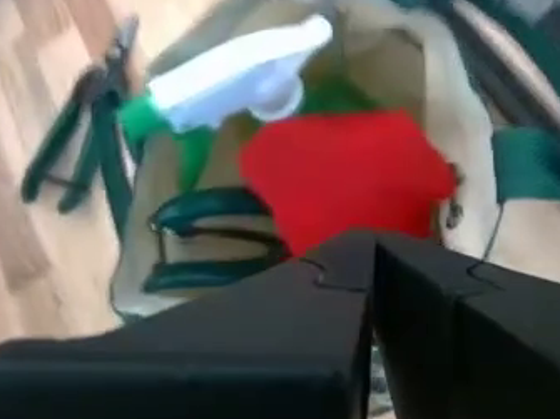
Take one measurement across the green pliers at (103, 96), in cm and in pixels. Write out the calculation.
True size ≈ 15.9 cm
Endpoints: (71, 208), (127, 19)
Apparent size = √((127 − 71)² + (208 − 19)²) = 197 px
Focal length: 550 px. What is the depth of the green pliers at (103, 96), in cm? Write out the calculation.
Depth = focal length × true size ÷ apparent size = 550 × 15.9 ÷ 197 = 44.4 cm
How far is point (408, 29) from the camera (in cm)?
23.5
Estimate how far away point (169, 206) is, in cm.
24.6
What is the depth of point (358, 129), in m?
0.211
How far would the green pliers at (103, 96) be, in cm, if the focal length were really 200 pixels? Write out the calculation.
Depth = focal length × true size ÷ apparent size = 200 × 15.9 ÷ 197 = 16.1 cm
